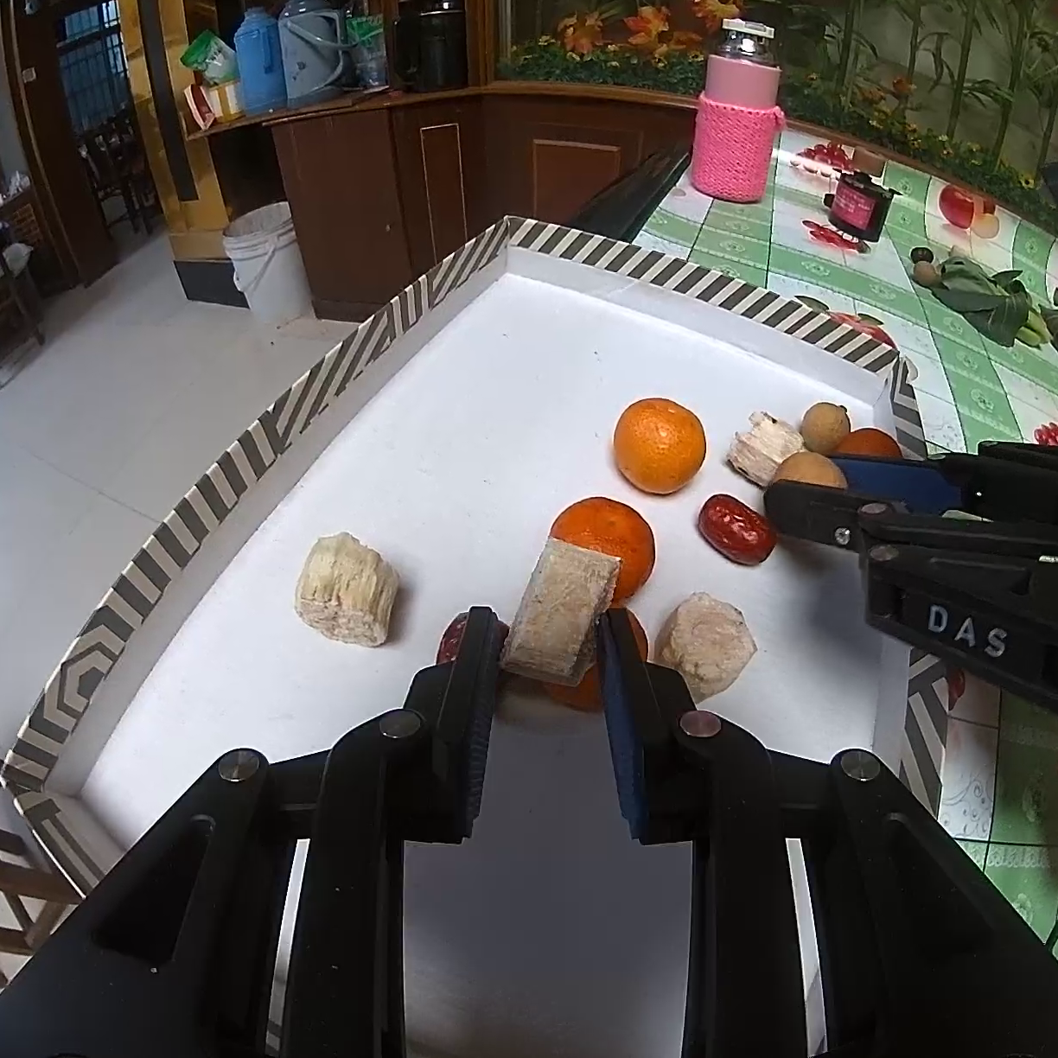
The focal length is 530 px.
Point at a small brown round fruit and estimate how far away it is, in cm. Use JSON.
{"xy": [803, 467], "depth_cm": 17.0}
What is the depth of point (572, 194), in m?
1.257
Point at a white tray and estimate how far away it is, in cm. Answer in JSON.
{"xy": [549, 934], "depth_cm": 10.3}
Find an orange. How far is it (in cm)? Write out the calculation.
Position in the image: (659, 439)
Opposite edges: (659, 398), (659, 493)
Size in the image = 493 - 398 = 95 px
True size ≈ 3.3 cm
Depth = focal length × true size / size in the image = 530 × 3.3 / 95 = 18.4 cm
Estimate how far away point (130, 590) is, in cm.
11.6
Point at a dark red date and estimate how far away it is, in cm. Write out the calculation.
Position in the image: (726, 521)
Opposite edges: (720, 552), (750, 508)
Size in the image = √((750 - 720)² + (552 - 508)²) = 53 px
True size ≈ 1.8 cm
Depth = focal length × true size / size in the image = 530 × 1.8 / 53 = 18.0 cm
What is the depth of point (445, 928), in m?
0.102
